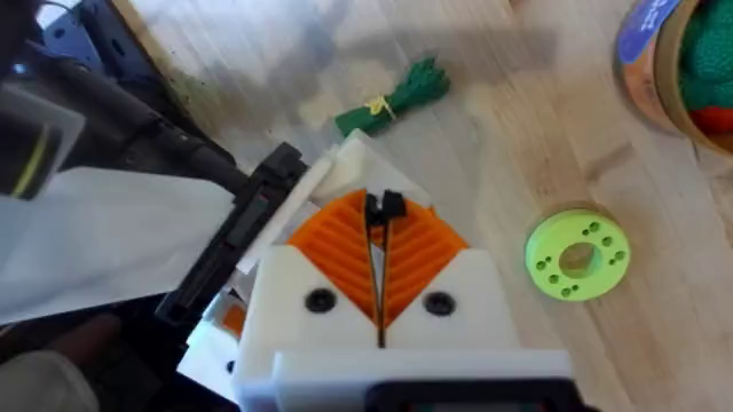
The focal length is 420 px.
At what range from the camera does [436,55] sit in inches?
14.05

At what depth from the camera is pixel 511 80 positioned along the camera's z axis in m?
0.36

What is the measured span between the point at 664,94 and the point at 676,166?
128mm

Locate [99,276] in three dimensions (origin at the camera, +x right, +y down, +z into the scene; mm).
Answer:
(-98, 27, 150)

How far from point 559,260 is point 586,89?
15.8 centimetres

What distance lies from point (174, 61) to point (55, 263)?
0.955 ft

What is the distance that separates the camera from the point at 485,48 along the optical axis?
353mm

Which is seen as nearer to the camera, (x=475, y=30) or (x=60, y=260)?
(x=60, y=260)

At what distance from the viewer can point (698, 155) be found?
36.7cm

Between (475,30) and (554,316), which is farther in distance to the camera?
(554,316)

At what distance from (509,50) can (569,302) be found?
0.25 m

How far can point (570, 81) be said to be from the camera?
357 millimetres

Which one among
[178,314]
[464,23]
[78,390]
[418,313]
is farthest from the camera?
[78,390]

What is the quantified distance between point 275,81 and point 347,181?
0.20 metres

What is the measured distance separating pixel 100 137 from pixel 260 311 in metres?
0.13

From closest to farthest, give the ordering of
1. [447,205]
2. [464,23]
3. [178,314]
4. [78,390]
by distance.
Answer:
1. [178,314]
2. [464,23]
3. [447,205]
4. [78,390]

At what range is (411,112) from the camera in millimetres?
372

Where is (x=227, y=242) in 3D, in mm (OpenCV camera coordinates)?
(-67, 20, 196)

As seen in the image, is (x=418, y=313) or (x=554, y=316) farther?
(x=554, y=316)

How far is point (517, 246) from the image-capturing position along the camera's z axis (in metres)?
0.40

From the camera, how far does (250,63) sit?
0.37 meters

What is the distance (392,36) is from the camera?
13.97 inches

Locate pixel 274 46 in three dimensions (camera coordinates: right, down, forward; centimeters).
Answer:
(-8.4, -13.4, 36.3)
